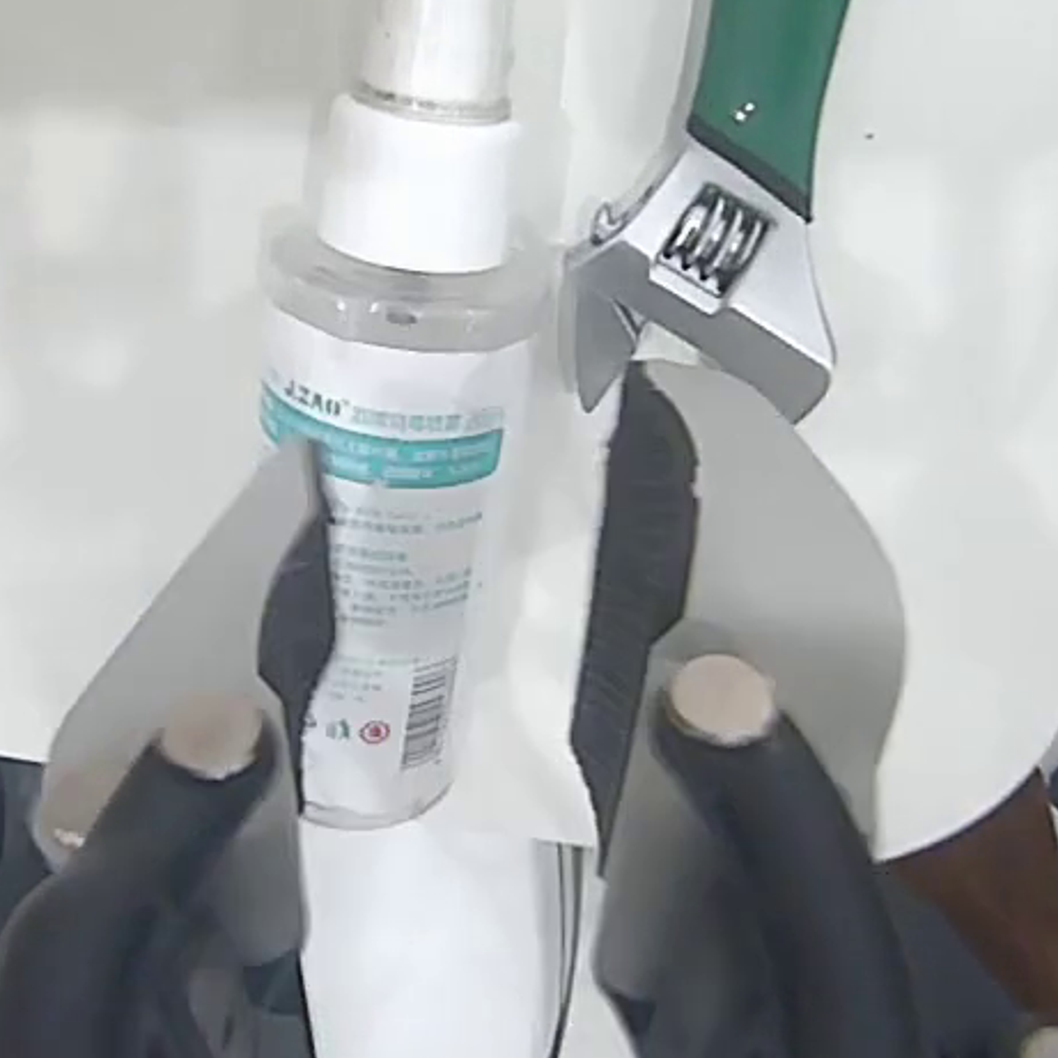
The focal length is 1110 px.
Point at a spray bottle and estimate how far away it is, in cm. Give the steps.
Location: (400, 283)
Endpoints: (270, 343), (529, 347)
Size in pixels = √((529 - 270)² + (347 - 343)²) = 259 px
Physical size ≈ 3.5 cm
Depth = focal length · physical size / size in pixels = 1110 · 3.5 / 259 = 15.0 cm
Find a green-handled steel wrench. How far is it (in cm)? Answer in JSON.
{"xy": [708, 258], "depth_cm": 15.9}
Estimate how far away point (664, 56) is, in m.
0.155
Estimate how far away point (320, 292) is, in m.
0.146
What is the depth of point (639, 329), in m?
0.170
